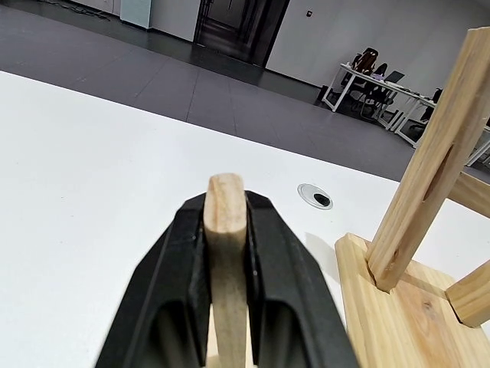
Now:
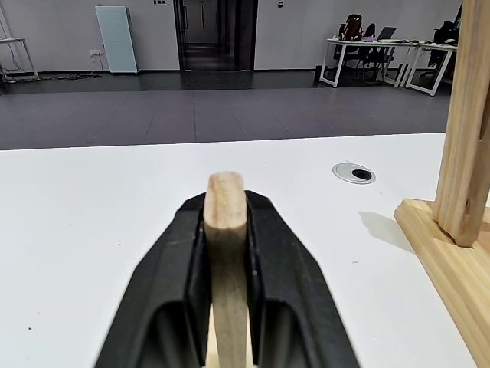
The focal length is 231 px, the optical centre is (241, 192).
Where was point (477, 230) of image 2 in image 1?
[397, 279]
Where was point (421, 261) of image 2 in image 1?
[343, 292]
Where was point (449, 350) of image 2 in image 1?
out of view
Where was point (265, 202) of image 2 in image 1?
on the gripper
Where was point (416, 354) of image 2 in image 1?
out of view
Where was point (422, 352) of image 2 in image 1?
out of view
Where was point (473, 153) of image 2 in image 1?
[412, 211]
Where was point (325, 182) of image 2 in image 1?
[288, 197]
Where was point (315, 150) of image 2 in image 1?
[289, 164]
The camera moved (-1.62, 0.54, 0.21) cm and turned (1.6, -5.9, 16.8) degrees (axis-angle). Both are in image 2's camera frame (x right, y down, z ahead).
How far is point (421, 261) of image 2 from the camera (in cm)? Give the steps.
Same point in image 1: (343, 292)
Lens distortion: small
With the camera's turn undone = (343, 292) rotated by (-1.6, 5.9, -16.8) degrees = (402, 266)
Parallax in x = 402 - 421 = -19 px
Pixels from centre = 402 - 241 = 161 px
Depth = (focal length * move right - pixels from centre * move ahead) / parallax = (231 * (-1.62) - 161 * 0.21) / (-19) = (-374.22 - 33.81) / (-19) = -408.03 / (-19) = 21.5 cm
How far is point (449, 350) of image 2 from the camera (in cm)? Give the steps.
Same point in image 1: out of view, so can't triangulate
Depth: about 15.2 cm
